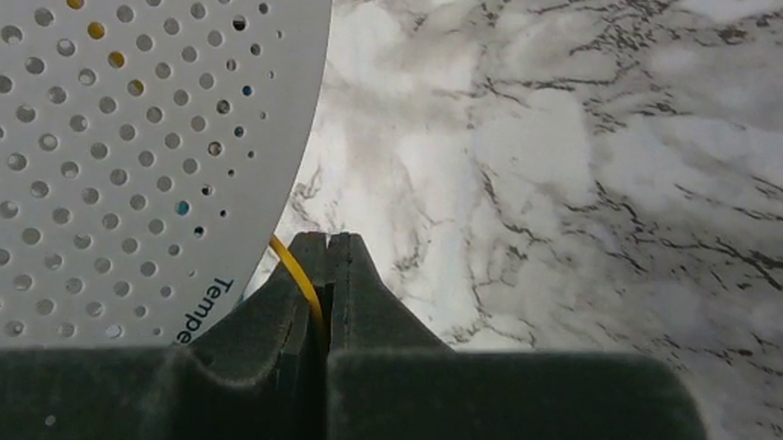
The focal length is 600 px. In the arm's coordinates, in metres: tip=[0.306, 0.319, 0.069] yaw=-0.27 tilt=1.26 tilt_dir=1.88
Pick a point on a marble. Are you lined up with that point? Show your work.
Marble: at (572, 138)
Spot straight below the gripper: (493, 239)
Error right in the image ≈ 0.031 m
Error up in the image ≈ 0.027 m
Image right, in the arm's axes = (cos(yaw), sin(yaw)) = (cos(-0.27), sin(-0.27)) = (0.964, -0.267)
Image up, in the arm's axes = (-sin(yaw), cos(yaw)) = (0.267, 0.964)
Move = error right × image right + error up × image up = 0.031 × (0.964, -0.267) + 0.027 × (0.267, 0.964) = (0.037, 0.018) m
Goal = tip + move = (0.306, 0.319) + (0.037, 0.018) = (0.343, 0.337) m
Distance to move = √(0.037² + 0.018²) = 0.041 m
Lined up (within 0.02 m)? 0.041 ≥ 0.02, so no
